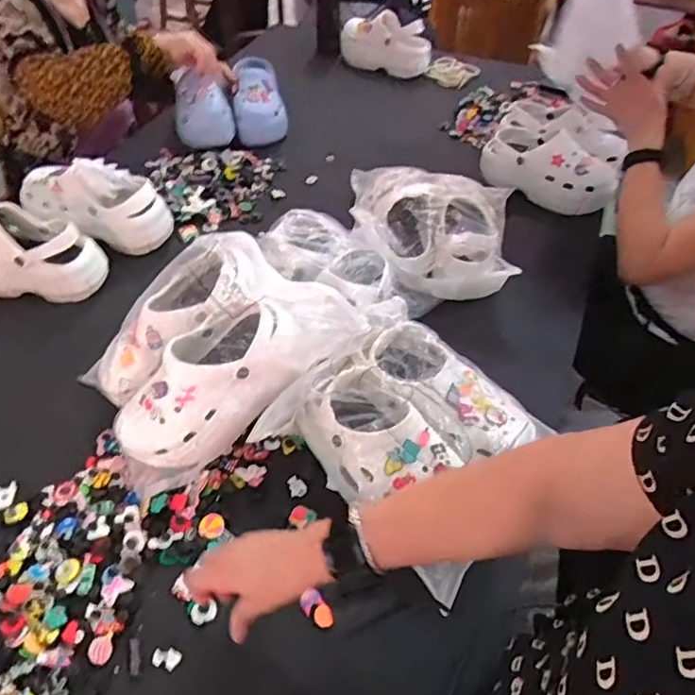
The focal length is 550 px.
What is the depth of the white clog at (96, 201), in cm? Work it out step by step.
Endpoints: (28, 173), (171, 236)
Real span ≈ 26.5 cm
Span in the image = sqrt((171 - 28)^2 + (236 - 173)^2) = 156 px
Depth = focal length * real span / span in the image = 550 * 26.5 / 156 = 93.4 cm
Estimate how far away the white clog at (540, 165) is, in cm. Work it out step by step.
Endpoints: (488, 140), (612, 196)
Real span ≈ 26.9 cm
Span in the image = sqrt((612 - 488)^2 + (196 - 140)^2) = 136 px
Depth = focal length * real span / span in the image = 550 * 26.9 / 136 = 108.8 cm
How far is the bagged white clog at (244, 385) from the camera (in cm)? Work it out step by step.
Endpoints: (129, 458), (326, 287)
Real span ≈ 31.7 cm
Span in the image = sqrt((326 - 129)^2 + (458 - 287)^2) = 261 px
Depth = focal length * real span / span in the image = 550 * 31.7 / 261 = 66.8 cm
